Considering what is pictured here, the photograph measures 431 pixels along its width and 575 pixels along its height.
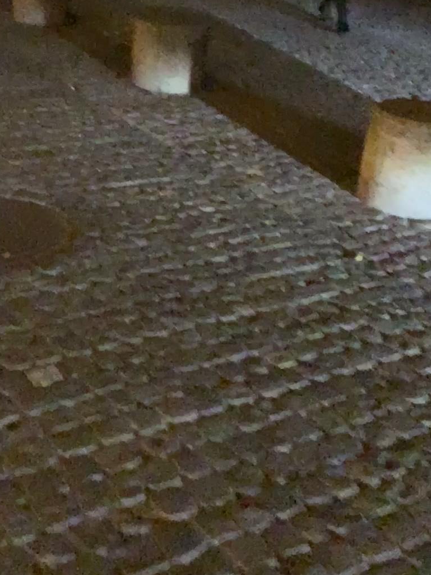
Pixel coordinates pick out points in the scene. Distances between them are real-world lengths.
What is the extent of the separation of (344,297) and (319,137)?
1873 millimetres

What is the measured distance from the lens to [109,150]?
4.38 meters

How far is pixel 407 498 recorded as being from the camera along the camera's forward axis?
2.21 metres

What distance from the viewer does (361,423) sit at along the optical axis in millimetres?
2489

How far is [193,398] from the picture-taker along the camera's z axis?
250 centimetres

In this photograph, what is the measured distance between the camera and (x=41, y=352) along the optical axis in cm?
262

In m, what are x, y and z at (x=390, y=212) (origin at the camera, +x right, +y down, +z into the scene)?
(0.77, -0.33, 3.96)

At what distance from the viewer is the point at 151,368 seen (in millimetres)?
2608

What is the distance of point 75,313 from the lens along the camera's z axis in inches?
112

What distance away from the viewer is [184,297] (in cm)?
303

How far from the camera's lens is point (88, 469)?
2.17 m

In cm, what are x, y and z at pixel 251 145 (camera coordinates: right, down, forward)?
(20, -75, 474)

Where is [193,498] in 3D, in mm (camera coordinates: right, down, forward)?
(-52, 481, 2118)
